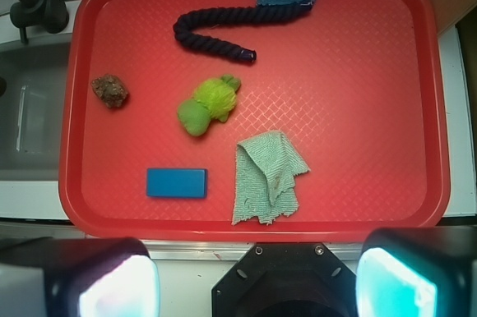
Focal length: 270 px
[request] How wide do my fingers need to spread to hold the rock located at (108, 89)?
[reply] 3.7 centimetres.
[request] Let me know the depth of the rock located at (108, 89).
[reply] 28.4 centimetres.
